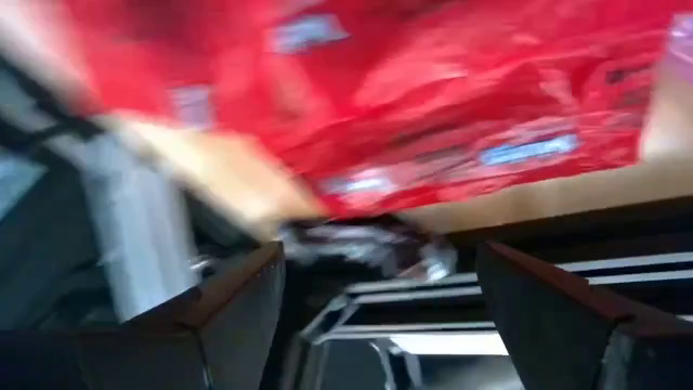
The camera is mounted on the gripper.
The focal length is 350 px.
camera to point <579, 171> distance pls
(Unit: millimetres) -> 114 millimetres.
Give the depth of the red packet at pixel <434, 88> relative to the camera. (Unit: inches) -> 3.6 inches.
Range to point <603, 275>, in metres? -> 0.132 metres.
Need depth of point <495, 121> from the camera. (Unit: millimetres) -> 100 millimetres.
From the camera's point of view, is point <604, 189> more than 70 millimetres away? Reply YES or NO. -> YES.
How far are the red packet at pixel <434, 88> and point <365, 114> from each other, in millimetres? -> 21 millimetres.
